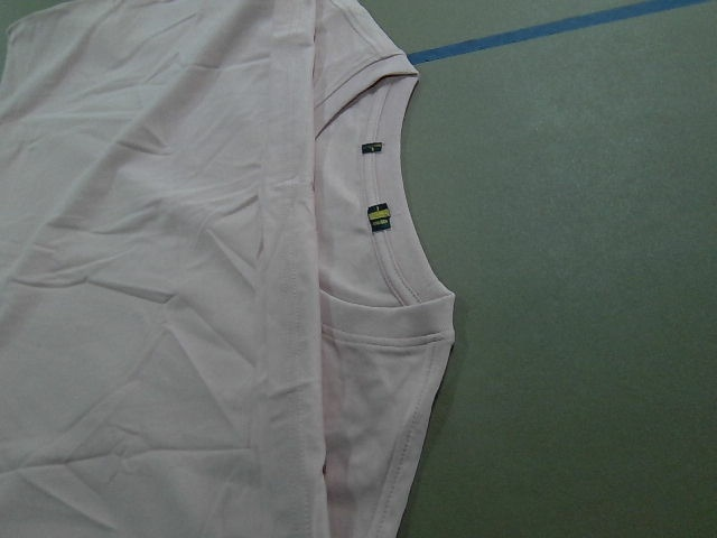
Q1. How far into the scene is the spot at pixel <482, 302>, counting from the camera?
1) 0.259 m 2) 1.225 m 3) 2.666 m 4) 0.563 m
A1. 1

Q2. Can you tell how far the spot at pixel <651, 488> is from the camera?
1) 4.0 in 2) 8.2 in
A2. 2

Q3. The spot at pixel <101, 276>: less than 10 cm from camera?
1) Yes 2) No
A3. 2

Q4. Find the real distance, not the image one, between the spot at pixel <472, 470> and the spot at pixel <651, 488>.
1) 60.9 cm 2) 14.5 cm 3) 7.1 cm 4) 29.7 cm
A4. 3

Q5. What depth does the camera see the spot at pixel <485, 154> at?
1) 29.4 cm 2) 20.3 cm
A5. 1

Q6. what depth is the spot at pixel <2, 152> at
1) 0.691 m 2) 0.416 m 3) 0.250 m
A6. 2

